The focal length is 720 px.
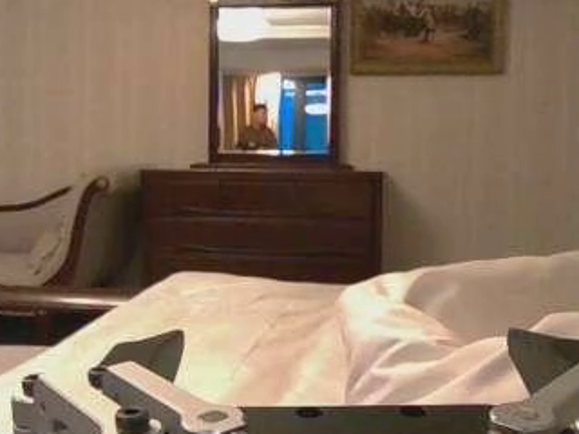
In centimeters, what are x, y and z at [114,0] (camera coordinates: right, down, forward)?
(-91.7, -113.9, 371.0)

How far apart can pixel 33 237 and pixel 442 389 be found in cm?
365.3

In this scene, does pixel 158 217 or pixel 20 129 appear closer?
pixel 158 217

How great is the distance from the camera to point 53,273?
3190 mm

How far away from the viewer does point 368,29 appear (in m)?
3.562

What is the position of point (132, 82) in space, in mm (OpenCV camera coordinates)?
(-822, -713, 3739)

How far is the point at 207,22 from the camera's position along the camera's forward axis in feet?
12.022

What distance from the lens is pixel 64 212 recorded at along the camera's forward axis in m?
3.293

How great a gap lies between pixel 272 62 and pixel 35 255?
1.483m

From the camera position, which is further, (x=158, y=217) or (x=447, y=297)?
(x=158, y=217)

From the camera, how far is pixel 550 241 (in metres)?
3.549

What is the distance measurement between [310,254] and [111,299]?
1.448m

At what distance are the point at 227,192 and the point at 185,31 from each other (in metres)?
0.976

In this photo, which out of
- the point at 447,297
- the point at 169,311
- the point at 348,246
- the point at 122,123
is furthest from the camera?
the point at 122,123

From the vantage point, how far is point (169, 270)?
3.350 meters

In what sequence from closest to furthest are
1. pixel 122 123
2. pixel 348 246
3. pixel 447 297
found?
pixel 447 297
pixel 348 246
pixel 122 123

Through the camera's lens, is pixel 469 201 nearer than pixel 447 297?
No

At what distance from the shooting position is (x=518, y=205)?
3.558m

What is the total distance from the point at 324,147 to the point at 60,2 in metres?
1.601

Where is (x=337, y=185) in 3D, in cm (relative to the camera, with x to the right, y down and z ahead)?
(21.8, -14.6, 321.6)

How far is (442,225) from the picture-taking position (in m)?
3.618

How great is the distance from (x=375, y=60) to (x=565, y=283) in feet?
9.898

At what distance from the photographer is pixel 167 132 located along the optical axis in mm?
3744
